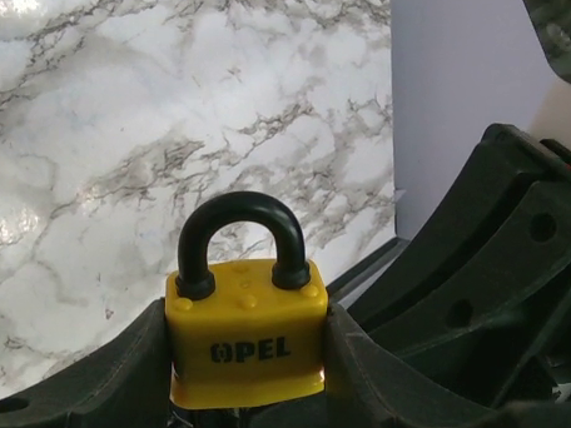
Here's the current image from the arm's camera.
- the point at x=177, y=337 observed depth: 12.5 cm
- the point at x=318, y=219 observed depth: 54.3 cm
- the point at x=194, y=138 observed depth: 39.9 cm
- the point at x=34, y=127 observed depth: 30.4 cm
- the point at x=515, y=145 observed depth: 15.4 cm
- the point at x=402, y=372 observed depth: 9.0 cm
